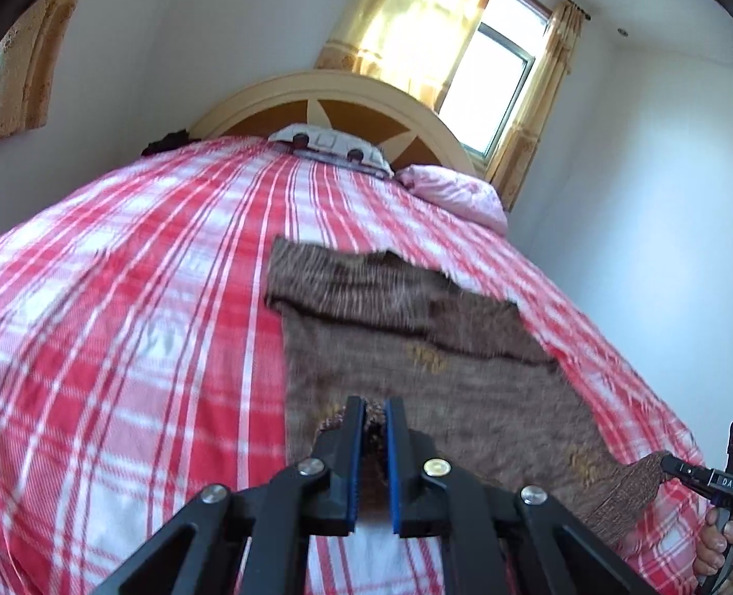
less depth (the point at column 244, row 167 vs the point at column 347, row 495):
The point at column 347, row 495.
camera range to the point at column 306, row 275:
397 mm.
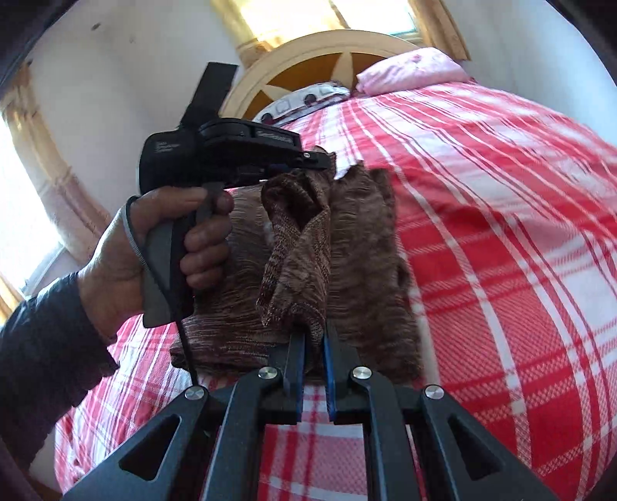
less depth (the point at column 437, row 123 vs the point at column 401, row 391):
The point at column 401, row 391.
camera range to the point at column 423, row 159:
271 mm.
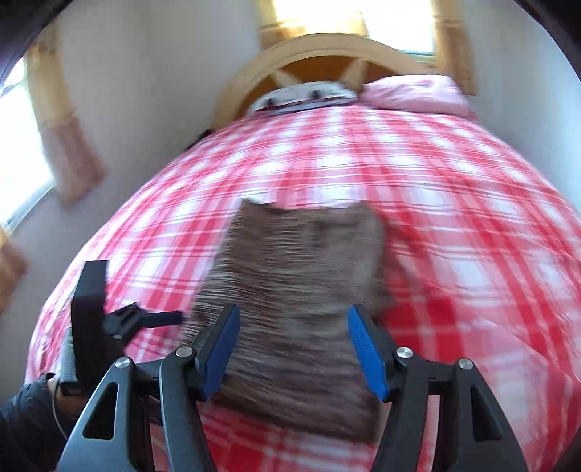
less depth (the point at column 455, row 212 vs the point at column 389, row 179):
The point at column 455, row 212.
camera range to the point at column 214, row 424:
141 mm.
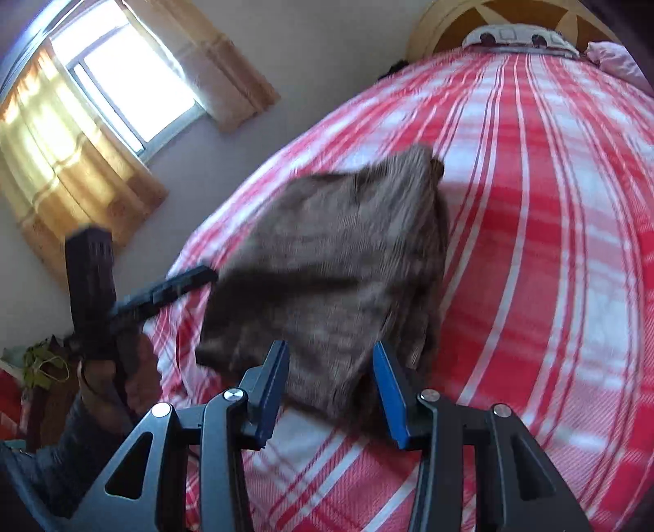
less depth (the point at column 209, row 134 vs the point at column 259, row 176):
The point at column 259, row 176.
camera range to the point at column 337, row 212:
208 mm.
